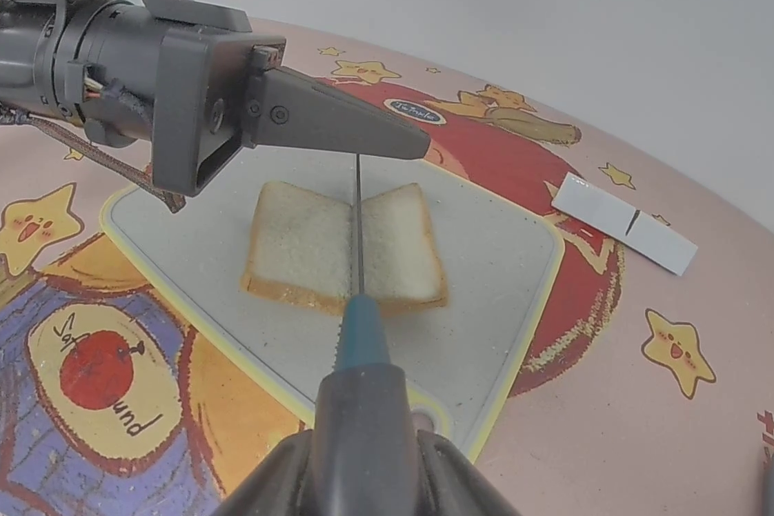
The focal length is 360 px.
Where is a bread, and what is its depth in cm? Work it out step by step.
Location: (301, 245)
Edge pixels: (249, 246), (438, 250)
Size in pixels = sqrt((438 - 249)^2 + (250 - 246)^2) = 189 px
Real size ≈ 9.9 cm
Depth = focal length * real size / size in pixels = 360 * 9.9 / 189 = 18.9 cm
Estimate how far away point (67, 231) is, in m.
0.19
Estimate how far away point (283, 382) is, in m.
0.14
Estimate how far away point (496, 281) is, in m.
0.20
